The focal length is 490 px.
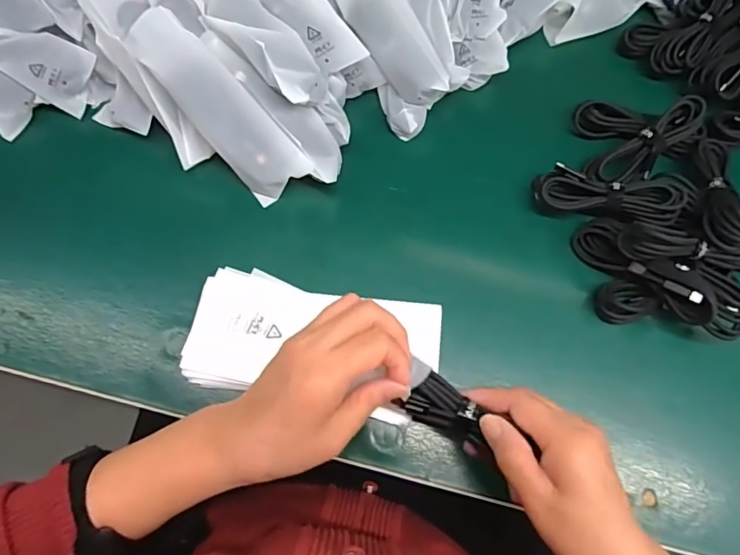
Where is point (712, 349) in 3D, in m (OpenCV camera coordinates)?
(0.284, 0.059, 0.403)

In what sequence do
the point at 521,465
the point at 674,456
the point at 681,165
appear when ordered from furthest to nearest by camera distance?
the point at 681,165
the point at 674,456
the point at 521,465

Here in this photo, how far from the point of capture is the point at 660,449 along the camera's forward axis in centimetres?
36.9

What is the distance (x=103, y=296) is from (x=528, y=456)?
0.328 m

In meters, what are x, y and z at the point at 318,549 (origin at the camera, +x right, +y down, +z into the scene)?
(-0.025, 0.135, 0.253)

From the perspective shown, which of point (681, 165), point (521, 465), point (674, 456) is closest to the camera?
point (521, 465)

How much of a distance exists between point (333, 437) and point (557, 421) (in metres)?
0.132

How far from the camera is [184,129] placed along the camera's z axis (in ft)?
1.310

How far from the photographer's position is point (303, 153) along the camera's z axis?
38.5 cm

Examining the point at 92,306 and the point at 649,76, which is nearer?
the point at 92,306

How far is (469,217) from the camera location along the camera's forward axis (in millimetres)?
421

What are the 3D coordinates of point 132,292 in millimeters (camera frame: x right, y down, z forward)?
(-186, 11, 394)

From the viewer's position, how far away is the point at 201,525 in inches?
13.22

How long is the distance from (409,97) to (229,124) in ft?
0.497

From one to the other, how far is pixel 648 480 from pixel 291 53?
413 millimetres

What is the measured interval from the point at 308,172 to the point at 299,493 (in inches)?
9.53

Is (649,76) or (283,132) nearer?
(283,132)

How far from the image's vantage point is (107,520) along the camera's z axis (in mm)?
285

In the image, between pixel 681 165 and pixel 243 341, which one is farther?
pixel 681 165

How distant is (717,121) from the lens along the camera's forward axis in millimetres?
425

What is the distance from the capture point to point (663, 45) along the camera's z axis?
0.431 m

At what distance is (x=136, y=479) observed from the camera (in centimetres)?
29.2

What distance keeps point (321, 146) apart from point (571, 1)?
0.885 ft
